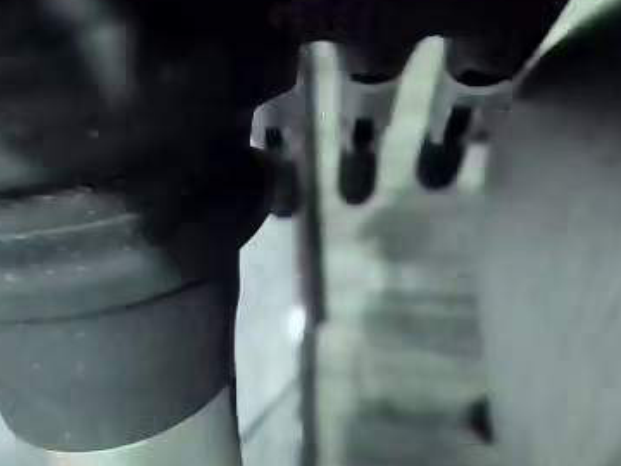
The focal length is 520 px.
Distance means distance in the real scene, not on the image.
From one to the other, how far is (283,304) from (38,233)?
59.0 cm

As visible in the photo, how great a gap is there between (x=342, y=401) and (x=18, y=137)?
71.0 cm

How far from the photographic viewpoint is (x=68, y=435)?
0.230 ft

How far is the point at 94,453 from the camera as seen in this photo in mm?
73

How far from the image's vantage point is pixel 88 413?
2.63 inches

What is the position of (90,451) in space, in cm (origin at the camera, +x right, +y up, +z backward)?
(-3.1, -3.1, -7.3)

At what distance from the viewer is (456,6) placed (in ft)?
0.229

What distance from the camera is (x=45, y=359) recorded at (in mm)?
61

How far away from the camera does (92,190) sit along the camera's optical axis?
0.051 metres

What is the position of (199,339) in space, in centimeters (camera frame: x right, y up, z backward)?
(-1.4, -1.4, -6.7)

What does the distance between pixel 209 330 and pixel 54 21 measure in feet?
0.133

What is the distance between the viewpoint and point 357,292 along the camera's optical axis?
679 millimetres

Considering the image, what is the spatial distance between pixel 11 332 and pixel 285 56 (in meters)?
0.043

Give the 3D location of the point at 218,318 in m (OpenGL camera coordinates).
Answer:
(-0.013, -0.012, -0.071)

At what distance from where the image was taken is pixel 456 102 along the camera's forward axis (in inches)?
5.51

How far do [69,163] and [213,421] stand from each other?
5.2cm

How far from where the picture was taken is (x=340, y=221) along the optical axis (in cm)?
67.1
